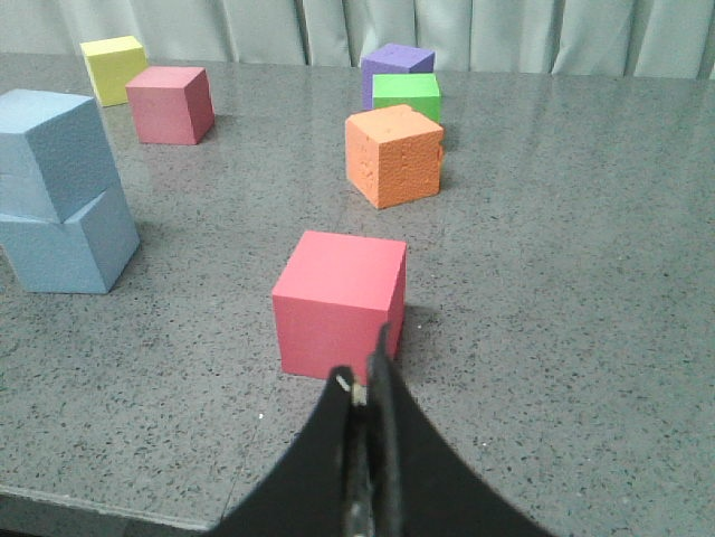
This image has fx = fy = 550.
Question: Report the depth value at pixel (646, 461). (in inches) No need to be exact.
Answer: Roughly 11 inches.

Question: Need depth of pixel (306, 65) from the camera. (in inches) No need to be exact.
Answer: Roughly 30 inches.

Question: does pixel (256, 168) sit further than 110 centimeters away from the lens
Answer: No.

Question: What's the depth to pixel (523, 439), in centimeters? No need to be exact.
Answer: Roughly 28 centimeters.

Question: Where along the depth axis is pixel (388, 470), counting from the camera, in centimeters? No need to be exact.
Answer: Roughly 8 centimeters.

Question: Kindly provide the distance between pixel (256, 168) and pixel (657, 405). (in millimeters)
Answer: Roughly 379 millimeters.

